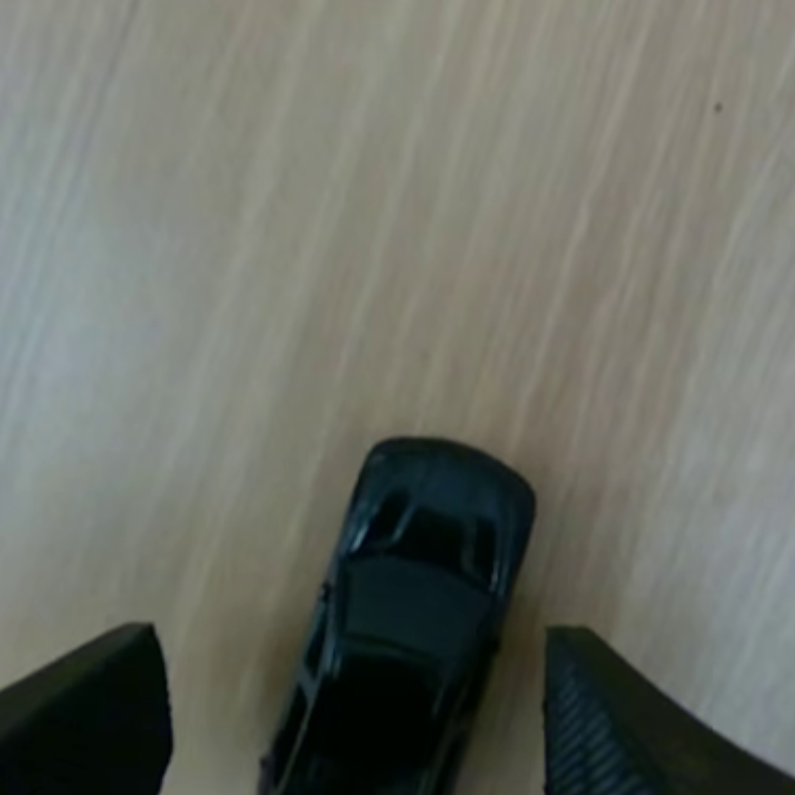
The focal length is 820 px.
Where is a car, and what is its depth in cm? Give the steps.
Location: (361, 764)
Opposite edges: (307, 644), (479, 702)
Span in the image = sqrt((479 - 307)^2 + (702 - 644)^2) = 182 px
Physical span ≈ 2.7 cm
Depth = focal length * physical span / span in the image = 820 * 2.7 / 182 = 12.2 cm
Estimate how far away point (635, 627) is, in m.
0.134
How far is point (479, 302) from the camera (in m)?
0.135
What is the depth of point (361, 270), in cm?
13.5
